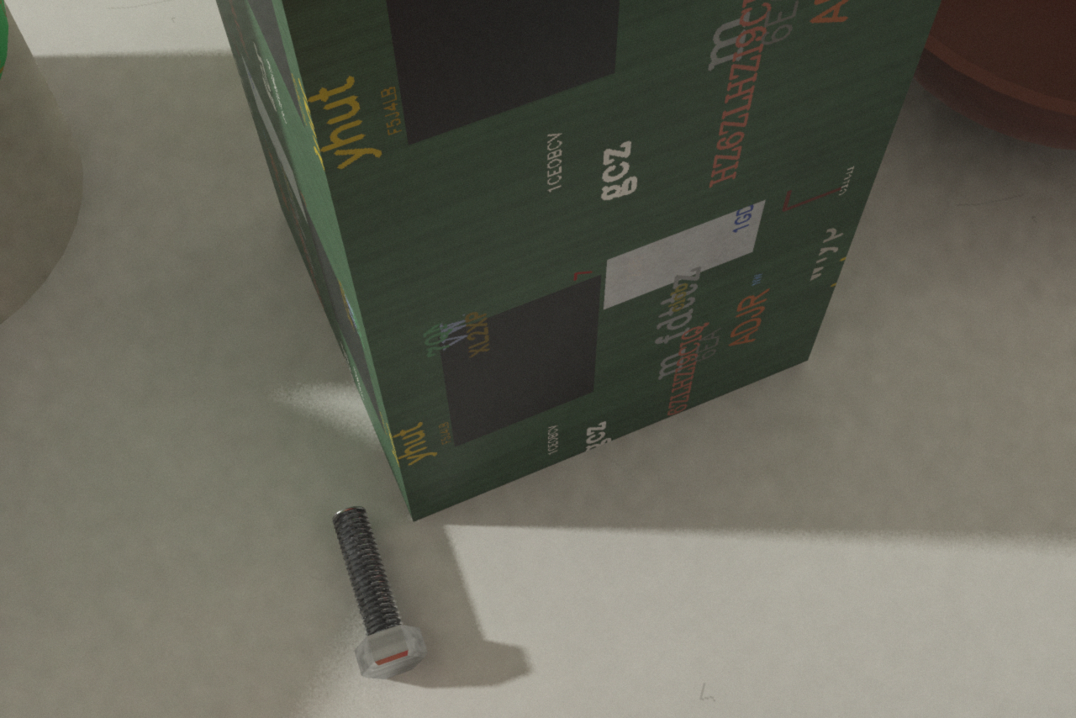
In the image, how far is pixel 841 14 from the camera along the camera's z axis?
0.479ft

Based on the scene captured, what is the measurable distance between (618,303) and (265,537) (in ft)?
0.25

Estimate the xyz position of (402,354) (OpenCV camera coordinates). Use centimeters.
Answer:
(-1.8, -0.1, 16.8)

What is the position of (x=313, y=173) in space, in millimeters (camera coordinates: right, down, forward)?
(-25, -21, 145)

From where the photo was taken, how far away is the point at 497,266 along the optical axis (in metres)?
0.16

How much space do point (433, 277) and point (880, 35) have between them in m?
0.06

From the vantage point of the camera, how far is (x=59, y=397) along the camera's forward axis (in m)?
0.23

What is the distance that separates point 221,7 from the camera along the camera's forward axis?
0.627ft

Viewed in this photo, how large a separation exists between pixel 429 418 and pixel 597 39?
7.2 cm

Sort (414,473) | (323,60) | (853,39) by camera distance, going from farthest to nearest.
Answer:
1. (414,473)
2. (853,39)
3. (323,60)

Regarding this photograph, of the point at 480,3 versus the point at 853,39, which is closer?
the point at 480,3

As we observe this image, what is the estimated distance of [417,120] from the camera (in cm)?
13.0

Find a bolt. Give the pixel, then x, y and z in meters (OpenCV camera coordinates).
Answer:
(375, 602), at (-0.026, 0.038, 0.203)

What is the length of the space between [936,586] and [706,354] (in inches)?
2.12

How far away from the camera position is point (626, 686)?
0.20 metres

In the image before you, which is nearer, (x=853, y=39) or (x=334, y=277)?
(x=853, y=39)

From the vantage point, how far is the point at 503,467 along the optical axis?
0.21m

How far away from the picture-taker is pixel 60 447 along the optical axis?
0.22m
